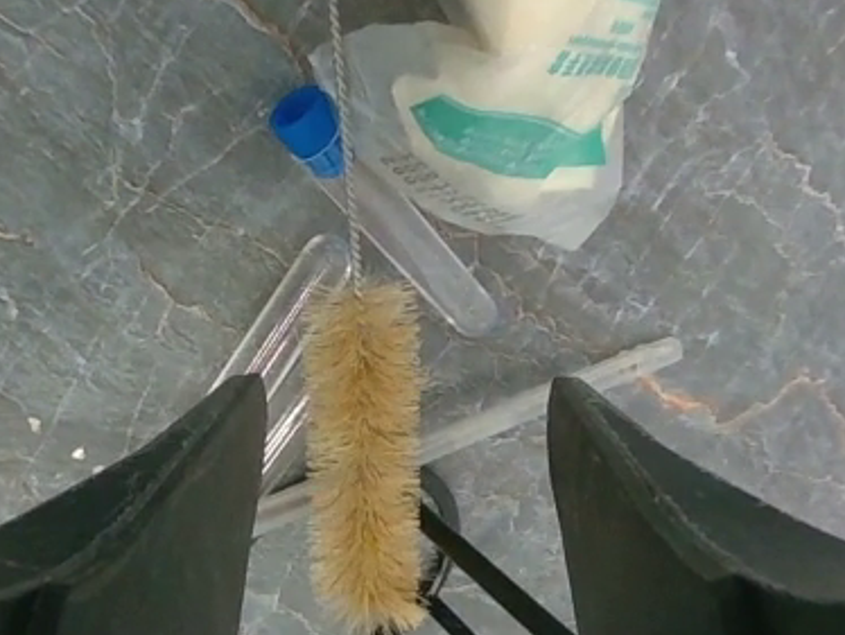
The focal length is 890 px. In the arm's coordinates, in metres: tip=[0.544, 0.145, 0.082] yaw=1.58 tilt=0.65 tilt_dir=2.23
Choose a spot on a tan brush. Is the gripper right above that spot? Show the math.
Tan brush: at (362, 335)
Where the gripper would land: (258, 251)
Offset right in the image ≈ 0.011 m
Offset up in the image ≈ -0.012 m
Image right, in the arm's axes = (cos(yaw), sin(yaw)) = (cos(1.58), sin(1.58)) = (-0.009, 1.000)
Image up, in the arm's axes = (-sin(yaw), cos(yaw)) = (-1.000, -0.009)
Move = offset right * image right + offset up * image up = 0.011 * (-0.009, 1.000) + (-0.012) * (-1.000, -0.009) = (0.012, 0.011) m
New position = tip + move = (0.544, 0.145) + (0.012, 0.011) = (0.556, 0.156) m
Distance to move = sqrt(0.012^2 + 0.011^2) = 0.016 m
Lined up (within 0.02 m)? 0.016 < 0.02, so yes
